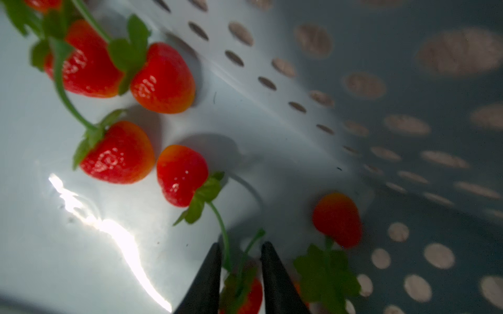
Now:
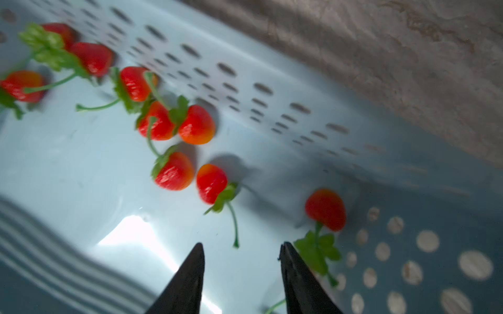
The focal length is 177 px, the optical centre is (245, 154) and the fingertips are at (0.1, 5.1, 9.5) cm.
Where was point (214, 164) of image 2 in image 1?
[189, 145]
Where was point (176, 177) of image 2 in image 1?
[122, 165]
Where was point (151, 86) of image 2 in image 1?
out of view
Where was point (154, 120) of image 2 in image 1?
[75, 55]
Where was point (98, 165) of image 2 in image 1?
out of view
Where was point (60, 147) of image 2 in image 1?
out of view
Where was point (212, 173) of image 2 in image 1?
[185, 160]
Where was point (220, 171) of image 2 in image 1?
[198, 157]
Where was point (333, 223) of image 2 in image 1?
[346, 239]
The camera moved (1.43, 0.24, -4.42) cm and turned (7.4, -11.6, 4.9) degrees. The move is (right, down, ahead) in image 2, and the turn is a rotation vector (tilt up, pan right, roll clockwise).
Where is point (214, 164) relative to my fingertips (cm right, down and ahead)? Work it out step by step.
Same point in image 1: (189, 145)
Lens distortion: small
Corrected for the turn = (189, 145) rotated by (-7.4, 11.6, -4.9) degrees = (227, 171)
Shift in x = 227 - 214 = 13 px
Pixels from centre = 227 - 245 = -18 px
Depth = (focal length * move right - pixels from centre * move ahead) / shift = (177 * 1.43 - (-18) * (-4.42)) / 13 = (253.11 - 79.56) / 13 = 173.55 / 13 = 13.4 cm
Right of the camera = (x - centre x) * depth / focal length = (214 - 245) * 13.4 / 177 = -2.3 cm
Down from the camera = (y - centre y) * depth / focal length = (164 - 154) * 13.4 / 177 = 0.8 cm
From the fingertips = (right, down, depth) - fingertips = (-2.3, 0.8, 13.4) - (0.1, 5.1, 9.5) = (-2.4, -4.3, 3.9) cm
Between the fingers? no
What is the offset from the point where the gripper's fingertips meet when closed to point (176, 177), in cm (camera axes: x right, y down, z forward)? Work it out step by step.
Same point in image 1: (122, 165)
Lens distortion: small
Corrected for the turn = (122, 165) rotated by (-7.4, 11.6, -4.9) degrees = (170, 194)
Shift in y = 194 - 177 = 17 px
Pixels from centre = 194 - 154 = 40 px
Depth = (focal length * move down - pixels from centre * move ahead) / shift = (177 * 0.24 - 40 * (-4.42)) / 17 = (42.48 - (-176.8)) / 17 = 219.28 / 17 = 12.9 cm
Right of the camera = (x - centre x) * depth / focal length = (176 - 245) * 12.9 / 177 = -5.0 cm
Down from the camera = (y - centre y) * depth / focal length = (177 - 154) * 12.9 / 177 = 1.7 cm
From the fingertips = (right, down, depth) - fingertips = (-5.0, 1.7, 12.9) - (0.1, 5.1, 9.5) = (-5.1, -3.4, 3.4) cm
Between the fingers? no
